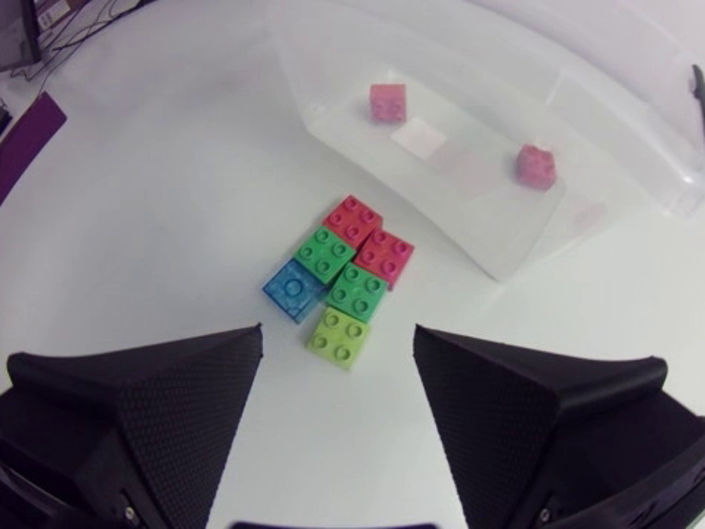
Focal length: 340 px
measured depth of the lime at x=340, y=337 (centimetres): 20.9
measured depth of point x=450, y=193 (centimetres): 26.6
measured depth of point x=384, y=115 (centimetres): 27.8
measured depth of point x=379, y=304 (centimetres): 23.5
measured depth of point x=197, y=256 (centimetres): 25.2
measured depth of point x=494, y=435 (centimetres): 6.4
